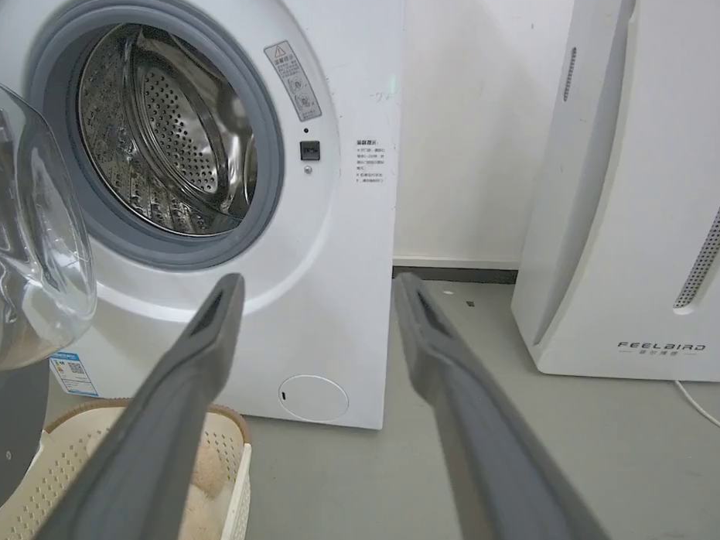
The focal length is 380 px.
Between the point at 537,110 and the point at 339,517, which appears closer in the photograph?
the point at 339,517

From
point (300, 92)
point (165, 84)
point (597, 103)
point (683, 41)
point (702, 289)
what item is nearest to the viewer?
point (300, 92)

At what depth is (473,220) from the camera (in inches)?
38.29

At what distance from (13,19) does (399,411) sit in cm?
78.7

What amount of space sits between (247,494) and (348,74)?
0.47 meters

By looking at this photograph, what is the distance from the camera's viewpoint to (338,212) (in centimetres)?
43.9

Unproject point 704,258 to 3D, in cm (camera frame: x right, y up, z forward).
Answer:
(50.8, 1.8, 60.9)

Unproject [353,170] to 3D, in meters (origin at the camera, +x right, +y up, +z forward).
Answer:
(-0.008, 0.108, 0.412)

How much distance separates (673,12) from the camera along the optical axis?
0.46 m

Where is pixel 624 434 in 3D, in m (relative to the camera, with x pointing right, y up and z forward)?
(0.437, -0.273, 0.678)

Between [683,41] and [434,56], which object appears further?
[434,56]

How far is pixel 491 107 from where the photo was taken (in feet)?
2.74

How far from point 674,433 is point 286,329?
668 millimetres

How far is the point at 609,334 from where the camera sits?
0.70 metres

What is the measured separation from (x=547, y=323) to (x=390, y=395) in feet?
1.05

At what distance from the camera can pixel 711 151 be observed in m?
0.53

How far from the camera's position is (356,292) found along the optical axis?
1.628ft

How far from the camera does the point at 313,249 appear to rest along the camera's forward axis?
18.98 inches

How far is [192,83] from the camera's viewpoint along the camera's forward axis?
732mm

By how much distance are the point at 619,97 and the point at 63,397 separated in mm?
1065

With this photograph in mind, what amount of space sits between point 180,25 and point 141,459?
1.433 ft

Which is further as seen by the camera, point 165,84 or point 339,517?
point 165,84

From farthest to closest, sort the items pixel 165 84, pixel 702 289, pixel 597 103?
pixel 165 84 > pixel 702 289 > pixel 597 103
